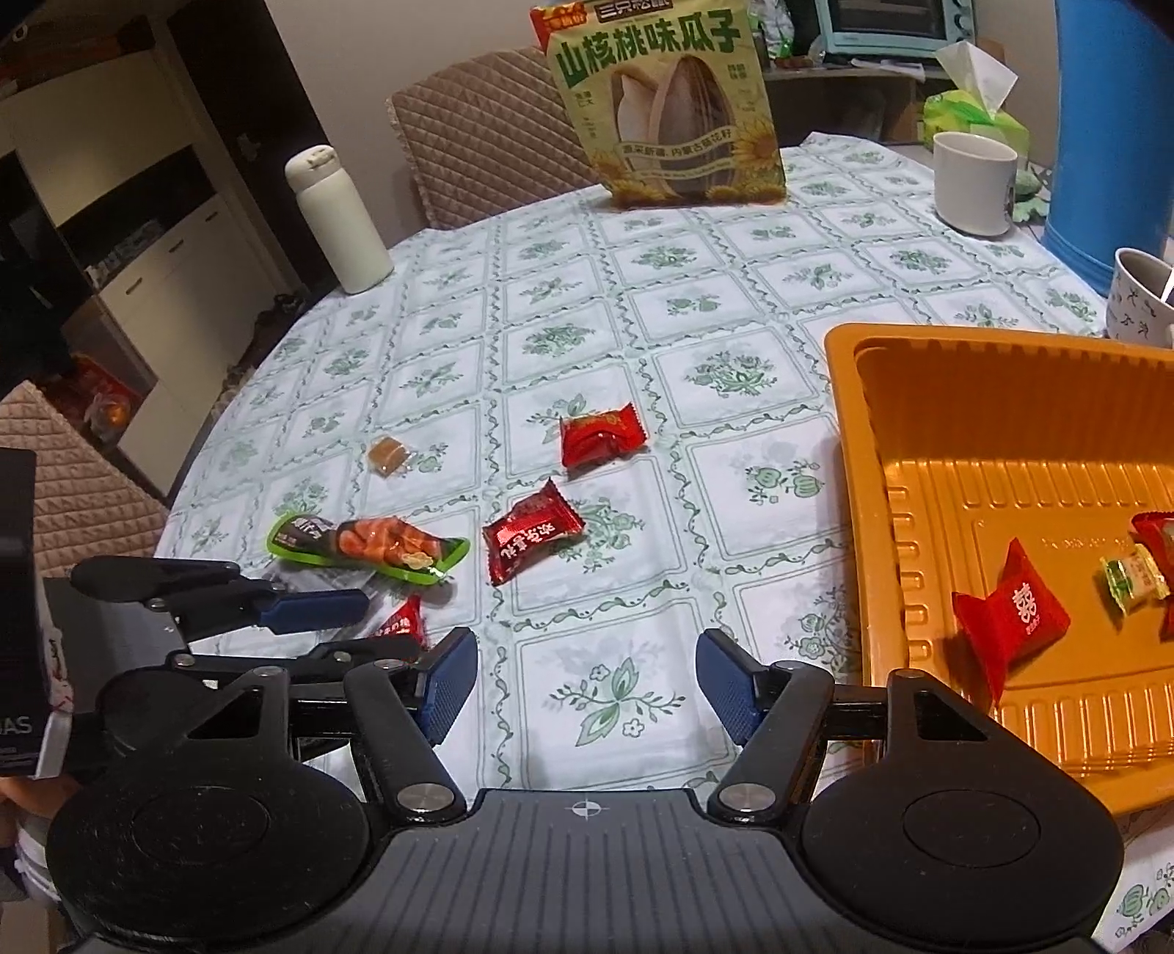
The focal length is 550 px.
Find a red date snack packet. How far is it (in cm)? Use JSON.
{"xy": [593, 439], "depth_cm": 28.9}
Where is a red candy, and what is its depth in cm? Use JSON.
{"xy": [540, 518], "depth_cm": 26.7}
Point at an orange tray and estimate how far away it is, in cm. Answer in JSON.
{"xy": [976, 439], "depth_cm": 22.4}
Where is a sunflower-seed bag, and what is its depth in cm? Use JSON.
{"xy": [662, 87], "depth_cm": 38.5}
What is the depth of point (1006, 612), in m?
0.156
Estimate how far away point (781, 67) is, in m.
0.813
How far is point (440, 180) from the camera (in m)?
1.030
